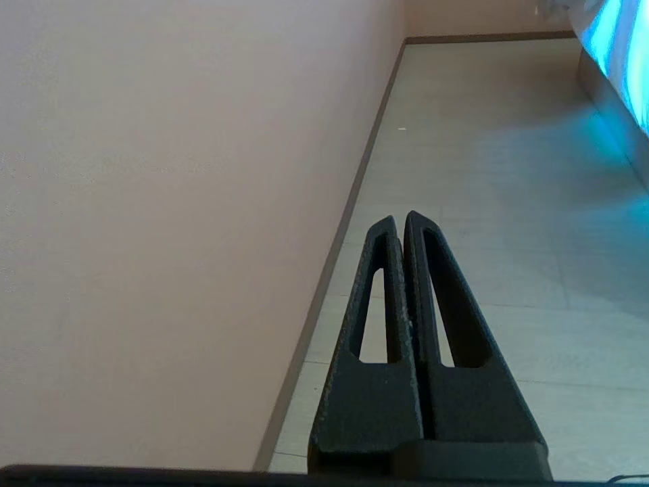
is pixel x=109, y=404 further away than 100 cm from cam no
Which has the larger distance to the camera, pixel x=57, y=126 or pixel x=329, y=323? pixel x=329, y=323
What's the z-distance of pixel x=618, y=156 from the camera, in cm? 139.4
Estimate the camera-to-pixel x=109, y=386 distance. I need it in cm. 41.3
